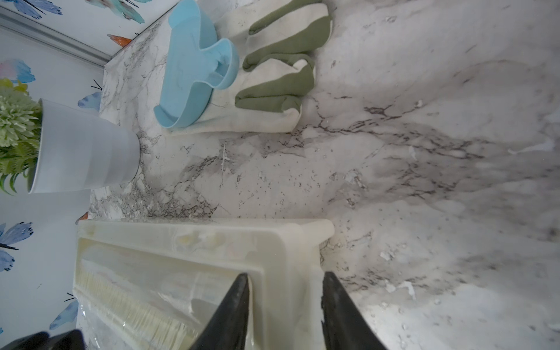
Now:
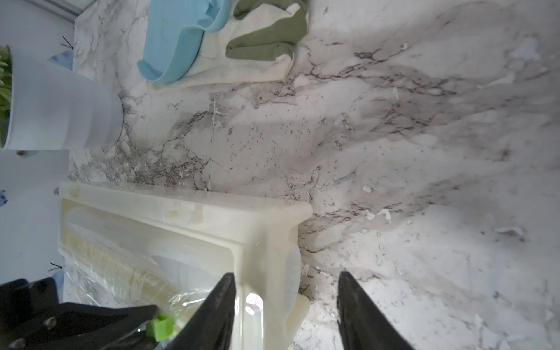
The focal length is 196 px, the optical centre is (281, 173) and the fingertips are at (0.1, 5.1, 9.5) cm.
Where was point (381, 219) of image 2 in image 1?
[403, 293]
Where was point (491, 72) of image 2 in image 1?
[524, 137]
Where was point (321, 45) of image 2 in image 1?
[329, 98]
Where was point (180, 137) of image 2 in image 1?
[191, 179]
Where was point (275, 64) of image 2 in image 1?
[283, 117]
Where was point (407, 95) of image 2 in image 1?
[425, 155]
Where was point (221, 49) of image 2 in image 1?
[231, 98]
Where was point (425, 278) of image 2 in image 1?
out of view
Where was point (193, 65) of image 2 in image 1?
[205, 111]
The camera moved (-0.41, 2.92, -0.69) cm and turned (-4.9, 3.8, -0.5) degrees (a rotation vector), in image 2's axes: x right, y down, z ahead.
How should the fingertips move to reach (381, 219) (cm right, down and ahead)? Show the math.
Same point in image 1: (403, 293)
Lens distortion: small
Without the rotation = (403, 293) rotated by (4.9, -3.8, 0.5) degrees = (380, 268)
Parallax in y = 268 - 219 = 49 px
Pixels from centre = 268 - 173 = 95 px
Depth = (focal length * move down - pixels from centre * move ahead) / parallax = (196 * 2.92 - 95 * (-0.69)) / 49 = (572.32 - (-65.55)) / 49 = 637.87 / 49 = 13.0 cm
Right of the camera ~ 6.6 cm
Down from the camera ~ 2.8 cm
From the fingertips = (right, down, depth) - fingertips = (6.6, 2.8, 13.0) - (0.1, 5.1, 9.5) = (6.5, -2.3, 3.5) cm
Between the fingers? no
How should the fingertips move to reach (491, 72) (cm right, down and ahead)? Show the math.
Same point in image 1: (524, 137)
Lens distortion: small, but non-square pixels can throw off triangulation
Depth ~ 11.2 cm
Right of the camera ~ 12.1 cm
Down from the camera ~ -5.4 cm
From the fingertips = (right, down, depth) - fingertips = (12.1, -5.4, 11.2) - (0.1, 5.1, 9.5) = (12.0, -10.5, 1.7) cm
Between the fingers? no
